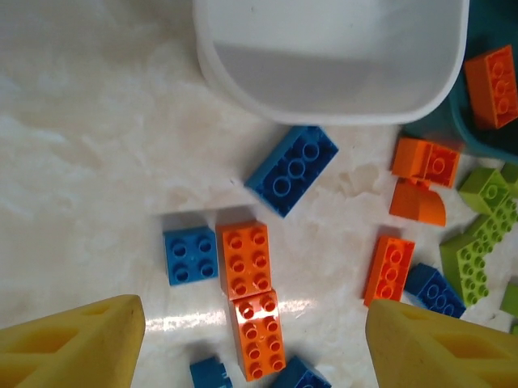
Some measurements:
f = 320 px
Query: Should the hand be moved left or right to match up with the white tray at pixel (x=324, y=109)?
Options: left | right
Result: right
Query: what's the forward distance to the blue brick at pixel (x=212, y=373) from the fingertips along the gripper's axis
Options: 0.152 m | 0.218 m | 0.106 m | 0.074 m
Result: 0.074 m
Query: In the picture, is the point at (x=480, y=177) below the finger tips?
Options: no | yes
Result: no
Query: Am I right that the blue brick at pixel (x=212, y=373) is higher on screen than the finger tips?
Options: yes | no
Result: no
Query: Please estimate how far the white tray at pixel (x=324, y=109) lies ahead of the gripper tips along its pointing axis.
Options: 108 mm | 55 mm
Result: 108 mm
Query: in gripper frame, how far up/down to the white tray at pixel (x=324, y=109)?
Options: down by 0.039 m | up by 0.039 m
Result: up by 0.039 m
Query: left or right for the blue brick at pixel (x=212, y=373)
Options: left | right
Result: left
